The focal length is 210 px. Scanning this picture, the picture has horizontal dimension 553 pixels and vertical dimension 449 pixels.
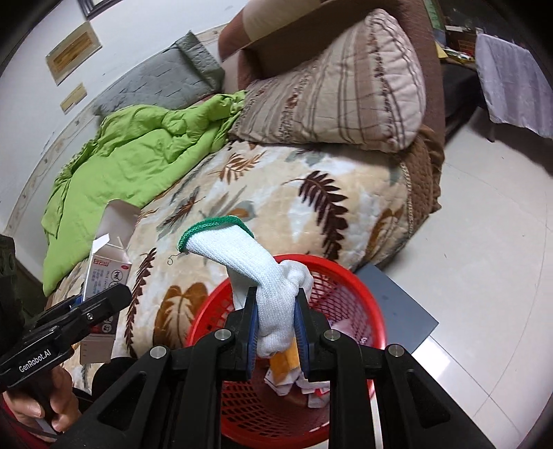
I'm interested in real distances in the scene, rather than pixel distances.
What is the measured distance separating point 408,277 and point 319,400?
49.8 cm

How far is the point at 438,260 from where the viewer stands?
0.55 m

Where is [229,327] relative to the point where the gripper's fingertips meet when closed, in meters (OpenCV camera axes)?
(-0.020, 0.001, -0.045)

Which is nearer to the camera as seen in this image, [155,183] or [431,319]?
[431,319]

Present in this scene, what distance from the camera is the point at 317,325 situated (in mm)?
88

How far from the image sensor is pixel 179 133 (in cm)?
66.3

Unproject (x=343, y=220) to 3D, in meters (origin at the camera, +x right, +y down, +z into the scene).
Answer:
(0.101, -0.027, 0.292)

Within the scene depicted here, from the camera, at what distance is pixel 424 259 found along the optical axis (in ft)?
1.89

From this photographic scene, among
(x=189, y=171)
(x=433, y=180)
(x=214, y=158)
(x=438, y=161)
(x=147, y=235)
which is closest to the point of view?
(x=438, y=161)

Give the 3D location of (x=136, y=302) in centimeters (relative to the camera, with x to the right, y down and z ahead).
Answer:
(-24.4, 11.4, 31.0)

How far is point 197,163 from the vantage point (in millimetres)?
685

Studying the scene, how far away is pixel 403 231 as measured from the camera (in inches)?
15.20

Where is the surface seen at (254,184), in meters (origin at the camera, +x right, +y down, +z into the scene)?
(-0.035, -0.104, 0.401)

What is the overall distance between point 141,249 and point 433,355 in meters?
0.81

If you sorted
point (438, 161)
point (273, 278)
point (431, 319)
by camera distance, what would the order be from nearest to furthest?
point (273, 278) → point (431, 319) → point (438, 161)

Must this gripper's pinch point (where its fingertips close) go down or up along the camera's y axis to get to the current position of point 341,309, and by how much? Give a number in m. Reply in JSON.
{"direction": "down", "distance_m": 0.049}

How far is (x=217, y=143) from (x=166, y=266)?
512mm

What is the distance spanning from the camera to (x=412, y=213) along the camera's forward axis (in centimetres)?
36.5

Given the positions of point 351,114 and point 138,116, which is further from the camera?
point 138,116

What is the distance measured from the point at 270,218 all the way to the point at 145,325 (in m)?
0.26

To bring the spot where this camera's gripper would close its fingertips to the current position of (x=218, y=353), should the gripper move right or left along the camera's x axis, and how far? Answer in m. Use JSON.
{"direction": "left", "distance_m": 0.021}

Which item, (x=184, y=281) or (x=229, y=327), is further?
(x=184, y=281)

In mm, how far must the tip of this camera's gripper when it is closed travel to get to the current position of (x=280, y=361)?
143

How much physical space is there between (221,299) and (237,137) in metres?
0.57

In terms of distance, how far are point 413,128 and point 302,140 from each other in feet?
0.75

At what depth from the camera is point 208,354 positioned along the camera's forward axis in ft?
0.22

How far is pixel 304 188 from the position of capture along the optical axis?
328mm
